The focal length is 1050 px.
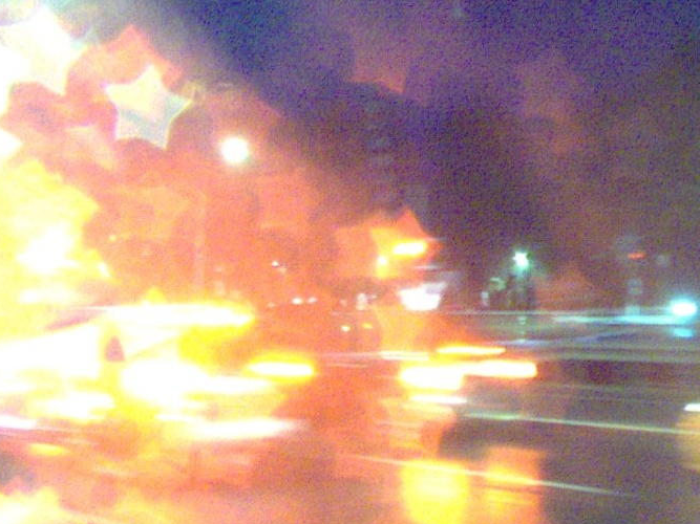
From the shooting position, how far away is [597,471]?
9.04 m

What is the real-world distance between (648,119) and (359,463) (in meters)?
45.5

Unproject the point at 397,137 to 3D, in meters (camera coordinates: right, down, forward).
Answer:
(3.66, -8.98, 78.36)

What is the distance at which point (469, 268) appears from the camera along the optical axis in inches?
893

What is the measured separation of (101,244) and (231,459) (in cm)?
1868

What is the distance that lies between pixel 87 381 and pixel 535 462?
408 centimetres

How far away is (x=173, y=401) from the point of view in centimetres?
904

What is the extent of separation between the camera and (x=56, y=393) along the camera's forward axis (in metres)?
9.80

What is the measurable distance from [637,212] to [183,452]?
159ft

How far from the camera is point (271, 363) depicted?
9321mm

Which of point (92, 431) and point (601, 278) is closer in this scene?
point (92, 431)

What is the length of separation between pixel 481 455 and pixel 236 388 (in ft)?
8.44

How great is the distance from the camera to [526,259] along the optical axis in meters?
63.7

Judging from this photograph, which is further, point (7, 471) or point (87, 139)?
point (87, 139)

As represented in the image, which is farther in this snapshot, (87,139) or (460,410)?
(87,139)

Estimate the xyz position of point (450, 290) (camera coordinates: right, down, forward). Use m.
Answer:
(2.22, 0.61, 22.62)

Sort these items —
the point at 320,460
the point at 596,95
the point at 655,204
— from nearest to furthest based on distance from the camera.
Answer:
the point at 320,460 → the point at 655,204 → the point at 596,95

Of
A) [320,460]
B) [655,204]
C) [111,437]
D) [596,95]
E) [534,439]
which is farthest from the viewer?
[596,95]

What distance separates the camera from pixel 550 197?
246 feet

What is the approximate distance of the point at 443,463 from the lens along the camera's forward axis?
9.82 m

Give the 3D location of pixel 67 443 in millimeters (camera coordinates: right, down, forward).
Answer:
(-2613, 1668, 10071)

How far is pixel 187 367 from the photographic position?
30.0ft

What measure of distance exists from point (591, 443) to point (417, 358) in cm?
204
